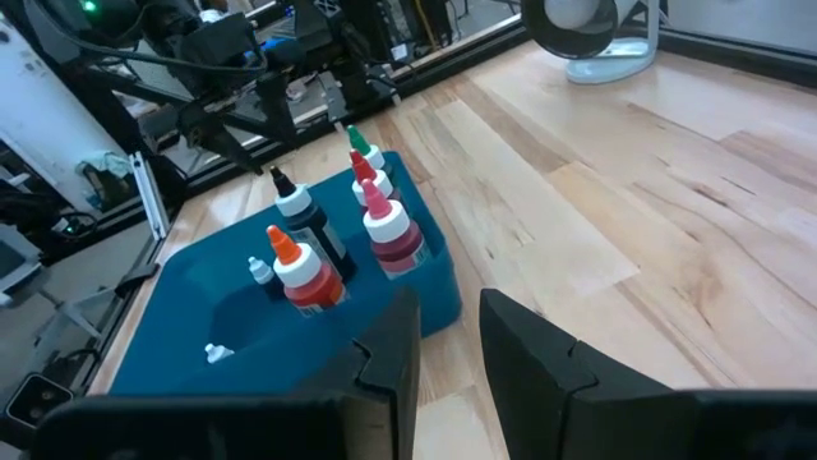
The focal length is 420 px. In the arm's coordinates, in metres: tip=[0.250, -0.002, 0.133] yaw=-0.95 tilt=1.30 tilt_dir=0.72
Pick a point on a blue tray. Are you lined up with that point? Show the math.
Blue tray: at (208, 307)
Going straight down, the gripper lands: below the image
Offset right in the image ≈ -0.274 m
Offset up in the image ≈ 0.208 m
Image right, in the arm's axes = (cos(yaw), sin(yaw)) = (cos(-0.95), sin(-0.95)) = (0.582, -0.813)
Image up, in the arm's axes = (-sin(yaw), cos(yaw)) = (0.813, 0.582)
Move = offset right × image right + offset up × image up = -0.274 × (0.582, -0.813) + 0.208 × (0.813, 0.582) = (0.010, 0.344) m
Target = tip + move = (0.250, -0.002) + (0.010, 0.344) = (0.260, 0.342) m
Length of the move = √(0.010² + 0.344²) = 0.344 m
Lined up (within 0.02 m)? 0.344 ≥ 0.02, so no
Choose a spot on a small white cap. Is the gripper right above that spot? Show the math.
Small white cap: at (387, 229)
Going straight down, the gripper lands: below the image
Offset right in the image ≈ -0.045 m
Offset up in the image ≈ 0.127 m
Image right, in the arm's axes = (cos(yaw), sin(yaw)) = (cos(-0.95), sin(-0.95)) = (0.582, -0.813)
Image up, in the arm's axes = (-sin(yaw), cos(yaw)) = (0.813, 0.582)
Move = offset right × image right + offset up × image up = -0.045 × (0.582, -0.813) + 0.127 × (0.813, 0.582) = (0.077, 0.110) m
Target = tip + move = (0.250, -0.002) + (0.077, 0.110) = (0.327, 0.108) m
Length of the move = √(0.077² + 0.110²) = 0.134 m
Lined up (within 0.02 m)? 0.134 ≥ 0.02, so no
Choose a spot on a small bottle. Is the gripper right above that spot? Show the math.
Small bottle: at (401, 249)
Going straight down, the gripper lands: below the image
Offset right in the image ≈ -0.042 m
Offset up in the image ≈ 0.123 m
Image right, in the arm's axes = (cos(yaw), sin(yaw)) = (cos(-0.95), sin(-0.95)) = (0.582, -0.813)
Image up, in the arm's axes = (-sin(yaw), cos(yaw)) = (0.813, 0.582)
Move = offset right × image right + offset up × image up = -0.042 × (0.582, -0.813) + 0.123 × (0.813, 0.582) = (0.076, 0.106) m
Target = tip + move = (0.250, -0.002) + (0.076, 0.106) = (0.326, 0.104) m
Length of the move = √(0.076² + 0.106²) = 0.130 m
Lined up (within 0.02 m)? 0.130 ≥ 0.02, so no
